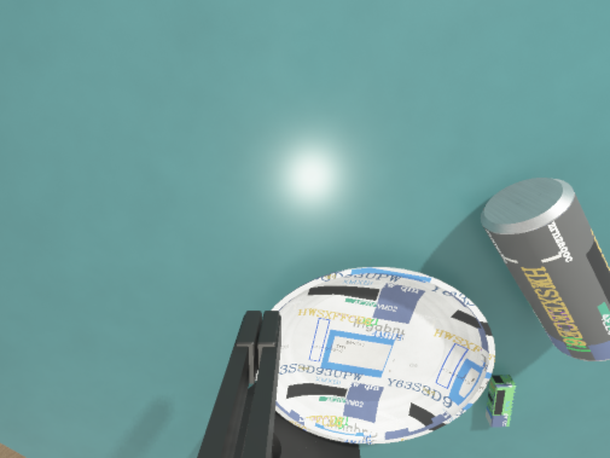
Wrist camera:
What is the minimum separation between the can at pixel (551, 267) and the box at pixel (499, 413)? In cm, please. about 6 cm
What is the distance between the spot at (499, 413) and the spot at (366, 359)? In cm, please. about 14 cm
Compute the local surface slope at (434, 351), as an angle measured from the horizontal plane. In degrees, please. about 0 deg
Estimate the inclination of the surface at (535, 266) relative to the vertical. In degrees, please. about 54 deg
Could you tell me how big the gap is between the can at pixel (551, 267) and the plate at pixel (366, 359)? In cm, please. about 3 cm
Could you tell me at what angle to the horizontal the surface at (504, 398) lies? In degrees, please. about 0 deg
